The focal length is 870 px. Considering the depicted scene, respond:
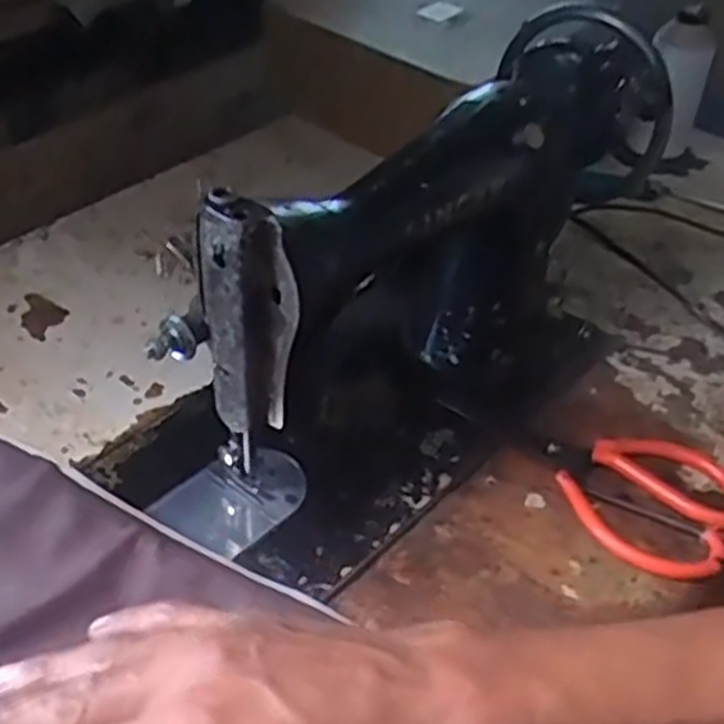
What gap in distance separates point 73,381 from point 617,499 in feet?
1.21

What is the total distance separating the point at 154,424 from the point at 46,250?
0.713 feet

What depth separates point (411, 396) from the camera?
23.87 inches

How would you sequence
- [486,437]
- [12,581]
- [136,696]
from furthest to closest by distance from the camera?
[486,437] → [12,581] → [136,696]

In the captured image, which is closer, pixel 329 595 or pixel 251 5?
pixel 329 595

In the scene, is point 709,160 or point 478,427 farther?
point 709,160

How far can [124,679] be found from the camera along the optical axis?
0.30 m

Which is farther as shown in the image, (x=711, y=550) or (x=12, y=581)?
(x=711, y=550)

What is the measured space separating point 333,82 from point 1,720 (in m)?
0.72

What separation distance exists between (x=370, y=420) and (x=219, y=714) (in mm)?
321

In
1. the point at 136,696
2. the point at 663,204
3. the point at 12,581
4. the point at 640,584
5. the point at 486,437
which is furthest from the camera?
the point at 663,204

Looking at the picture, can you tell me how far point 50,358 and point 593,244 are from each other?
1.424 feet

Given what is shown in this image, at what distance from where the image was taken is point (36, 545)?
18.18 inches

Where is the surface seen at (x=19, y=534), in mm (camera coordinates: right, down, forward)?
(-187, 94, 464)

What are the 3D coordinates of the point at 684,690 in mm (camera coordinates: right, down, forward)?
(119, 121, 316)

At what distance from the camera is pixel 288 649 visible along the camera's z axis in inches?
11.88

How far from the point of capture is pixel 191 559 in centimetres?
47.1

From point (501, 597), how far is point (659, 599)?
0.09 meters

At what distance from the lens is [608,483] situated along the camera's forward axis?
1.814 ft

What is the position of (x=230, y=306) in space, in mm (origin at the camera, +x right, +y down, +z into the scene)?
(-66, -27, 435)

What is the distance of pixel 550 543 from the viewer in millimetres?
511

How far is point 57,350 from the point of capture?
24.28 inches

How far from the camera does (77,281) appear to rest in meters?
0.67
